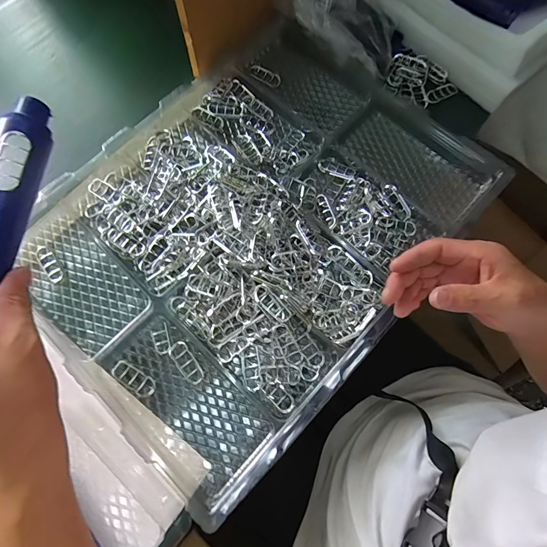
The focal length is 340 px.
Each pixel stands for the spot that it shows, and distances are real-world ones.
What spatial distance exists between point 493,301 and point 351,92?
0.37 meters

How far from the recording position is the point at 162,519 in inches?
13.59

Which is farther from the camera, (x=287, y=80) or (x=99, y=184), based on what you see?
(x=287, y=80)

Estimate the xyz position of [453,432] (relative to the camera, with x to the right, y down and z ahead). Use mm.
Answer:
(199, 176, 377)

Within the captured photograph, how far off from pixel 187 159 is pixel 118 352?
0.27 meters

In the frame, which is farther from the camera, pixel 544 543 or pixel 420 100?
pixel 420 100

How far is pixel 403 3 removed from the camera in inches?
19.71

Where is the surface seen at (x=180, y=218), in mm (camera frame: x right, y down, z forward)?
(-117, -70, 431)

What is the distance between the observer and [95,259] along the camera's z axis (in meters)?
0.44

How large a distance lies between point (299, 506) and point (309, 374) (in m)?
0.33

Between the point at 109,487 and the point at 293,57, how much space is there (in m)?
0.62

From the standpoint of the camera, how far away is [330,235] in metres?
0.43

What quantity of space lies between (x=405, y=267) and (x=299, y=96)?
1.112ft

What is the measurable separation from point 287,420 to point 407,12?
1.924 ft

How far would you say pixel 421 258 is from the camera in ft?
1.01

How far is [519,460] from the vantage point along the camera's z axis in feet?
0.98

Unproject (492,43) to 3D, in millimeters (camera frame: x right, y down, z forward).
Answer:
(291, -306, 454)

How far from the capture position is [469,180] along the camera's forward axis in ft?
1.53

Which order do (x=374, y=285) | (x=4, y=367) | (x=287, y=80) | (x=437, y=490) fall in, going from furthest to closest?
(x=287, y=80) > (x=374, y=285) > (x=437, y=490) > (x=4, y=367)

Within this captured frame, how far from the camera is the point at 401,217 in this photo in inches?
17.67

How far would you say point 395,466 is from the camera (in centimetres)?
37.1

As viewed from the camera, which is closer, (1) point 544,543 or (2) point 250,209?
(1) point 544,543

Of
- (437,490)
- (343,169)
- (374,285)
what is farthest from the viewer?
(343,169)
